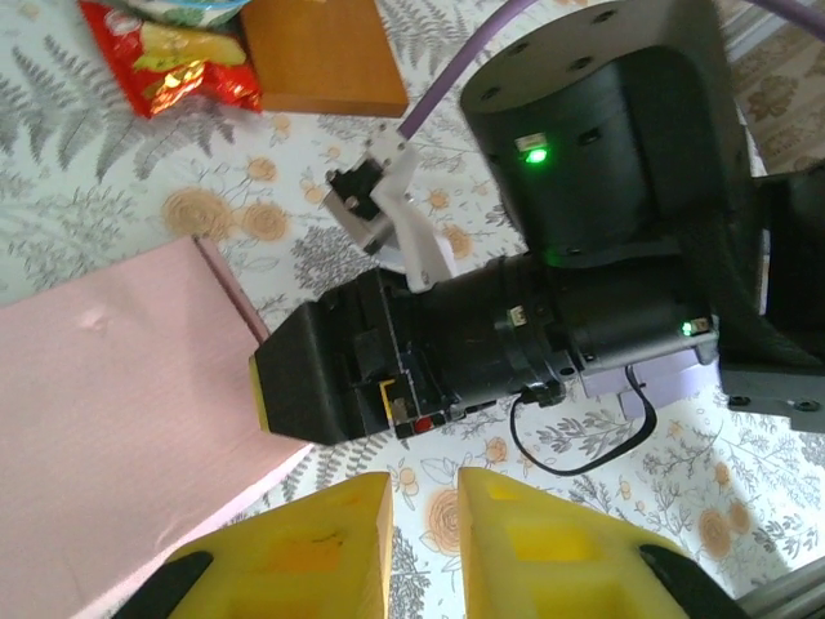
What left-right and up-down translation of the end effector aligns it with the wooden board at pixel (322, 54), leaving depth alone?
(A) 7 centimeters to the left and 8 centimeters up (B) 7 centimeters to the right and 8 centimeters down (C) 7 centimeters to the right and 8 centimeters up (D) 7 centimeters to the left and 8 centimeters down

A

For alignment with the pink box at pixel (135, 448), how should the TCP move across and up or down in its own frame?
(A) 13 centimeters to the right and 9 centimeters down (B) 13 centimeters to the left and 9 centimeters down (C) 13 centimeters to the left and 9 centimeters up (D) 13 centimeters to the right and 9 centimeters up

B

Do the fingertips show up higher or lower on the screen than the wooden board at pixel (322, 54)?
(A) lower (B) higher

A

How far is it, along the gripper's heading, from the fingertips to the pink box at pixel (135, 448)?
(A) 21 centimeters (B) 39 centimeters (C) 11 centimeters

C

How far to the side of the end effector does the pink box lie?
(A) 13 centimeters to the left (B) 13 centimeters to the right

A

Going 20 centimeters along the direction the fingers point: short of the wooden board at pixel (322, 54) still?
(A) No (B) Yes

B

